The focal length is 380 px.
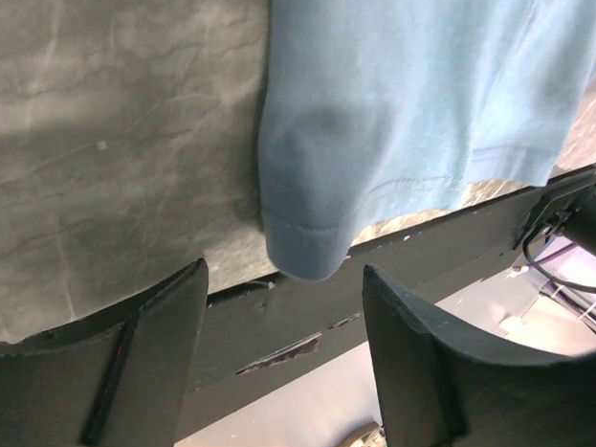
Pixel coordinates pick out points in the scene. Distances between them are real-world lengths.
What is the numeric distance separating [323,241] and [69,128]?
0.301 ft

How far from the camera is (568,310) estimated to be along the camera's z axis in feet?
2.287

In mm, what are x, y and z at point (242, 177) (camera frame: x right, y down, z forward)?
(-21, -17, 141)

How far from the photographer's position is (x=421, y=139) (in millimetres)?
173

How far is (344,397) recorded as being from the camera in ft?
1.307

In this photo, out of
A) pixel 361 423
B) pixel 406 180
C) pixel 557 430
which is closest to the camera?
pixel 557 430

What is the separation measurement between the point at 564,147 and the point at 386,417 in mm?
315

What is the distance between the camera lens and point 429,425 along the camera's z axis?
0.236 ft

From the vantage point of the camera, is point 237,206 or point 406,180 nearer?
point 237,206

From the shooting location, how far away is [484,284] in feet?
1.416

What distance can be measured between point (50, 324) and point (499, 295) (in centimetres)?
54.7

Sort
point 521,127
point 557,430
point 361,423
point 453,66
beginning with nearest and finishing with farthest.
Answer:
point 557,430
point 453,66
point 521,127
point 361,423

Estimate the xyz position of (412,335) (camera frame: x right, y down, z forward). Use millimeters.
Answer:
(25, 25, 82)

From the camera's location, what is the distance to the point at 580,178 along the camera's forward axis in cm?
38.1

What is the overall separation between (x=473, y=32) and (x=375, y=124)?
0.189ft

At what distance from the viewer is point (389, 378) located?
10.2 centimetres

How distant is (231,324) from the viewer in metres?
0.191

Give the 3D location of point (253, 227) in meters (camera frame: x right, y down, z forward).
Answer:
(-0.019, 0.002, 0.160)

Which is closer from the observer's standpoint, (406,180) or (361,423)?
(406,180)

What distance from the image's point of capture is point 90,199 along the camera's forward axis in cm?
11.3

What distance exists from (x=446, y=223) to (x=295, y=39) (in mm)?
194

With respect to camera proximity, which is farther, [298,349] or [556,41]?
[298,349]

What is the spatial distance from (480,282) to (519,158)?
210 mm
